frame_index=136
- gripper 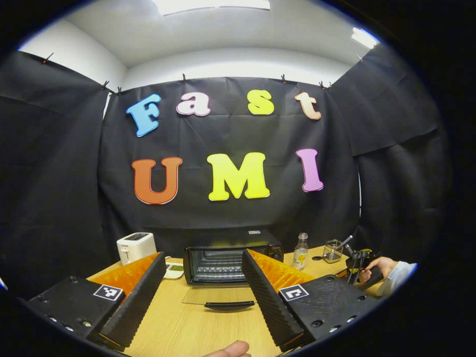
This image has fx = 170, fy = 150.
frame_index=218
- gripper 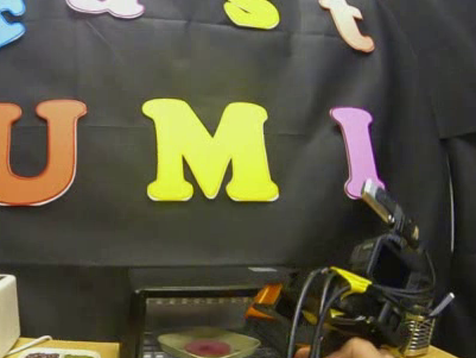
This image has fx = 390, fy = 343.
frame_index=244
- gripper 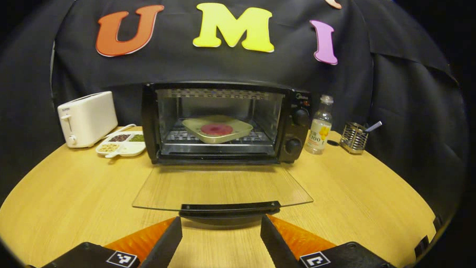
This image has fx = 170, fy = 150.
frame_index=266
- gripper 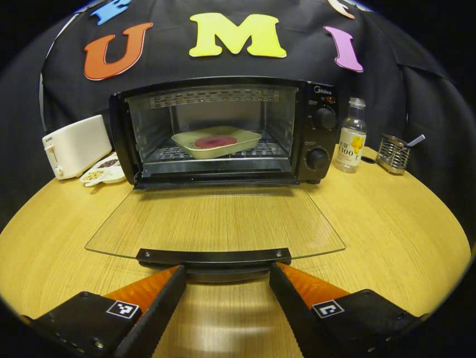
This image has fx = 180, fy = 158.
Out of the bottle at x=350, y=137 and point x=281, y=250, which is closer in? Point x=281, y=250.
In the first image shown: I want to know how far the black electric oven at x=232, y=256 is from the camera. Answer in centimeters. About 63.4 centimeters.
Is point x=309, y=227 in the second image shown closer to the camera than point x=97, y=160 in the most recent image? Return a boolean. False
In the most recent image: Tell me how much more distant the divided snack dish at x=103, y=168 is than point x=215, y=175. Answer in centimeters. About 7.6 centimeters.
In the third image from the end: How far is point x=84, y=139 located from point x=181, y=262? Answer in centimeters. About 39.5 centimeters.
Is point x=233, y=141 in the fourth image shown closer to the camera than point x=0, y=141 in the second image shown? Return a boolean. True
